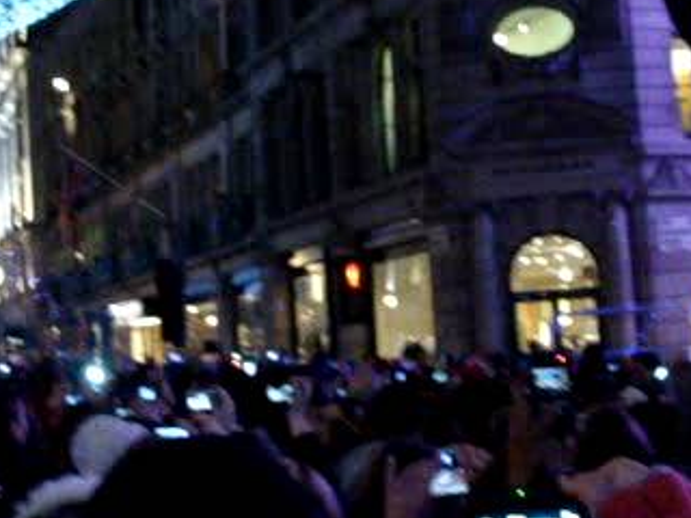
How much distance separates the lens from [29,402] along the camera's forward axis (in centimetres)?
1181

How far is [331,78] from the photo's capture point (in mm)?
35791

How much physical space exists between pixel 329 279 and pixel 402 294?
11.3 ft

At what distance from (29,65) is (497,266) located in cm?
5020

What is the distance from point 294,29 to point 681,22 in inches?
633

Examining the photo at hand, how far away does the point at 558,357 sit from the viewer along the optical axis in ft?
57.4

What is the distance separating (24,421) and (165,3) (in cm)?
4269

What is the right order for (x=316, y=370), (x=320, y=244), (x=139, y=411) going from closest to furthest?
(x=139, y=411) < (x=316, y=370) < (x=320, y=244)

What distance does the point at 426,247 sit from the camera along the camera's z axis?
31002 millimetres

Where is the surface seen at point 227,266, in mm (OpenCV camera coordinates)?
(-2958, 190, 45404)

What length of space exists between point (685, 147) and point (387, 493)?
2491cm

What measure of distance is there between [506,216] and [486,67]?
2.41 m

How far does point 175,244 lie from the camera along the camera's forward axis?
148 ft

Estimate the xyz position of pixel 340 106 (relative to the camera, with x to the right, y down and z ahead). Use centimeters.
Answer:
(-11, -298, 3528)

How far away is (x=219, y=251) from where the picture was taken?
1786 inches

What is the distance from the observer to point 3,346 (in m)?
45.0

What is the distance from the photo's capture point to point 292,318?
40.1 metres

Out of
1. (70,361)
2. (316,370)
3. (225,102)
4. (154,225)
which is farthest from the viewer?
(154,225)

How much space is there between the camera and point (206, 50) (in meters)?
47.2

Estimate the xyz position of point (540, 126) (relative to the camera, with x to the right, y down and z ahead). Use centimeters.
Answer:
(309, -210, 2863)

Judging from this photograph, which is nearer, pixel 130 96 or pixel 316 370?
pixel 316 370

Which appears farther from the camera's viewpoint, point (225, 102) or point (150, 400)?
point (225, 102)

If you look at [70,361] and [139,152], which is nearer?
[70,361]
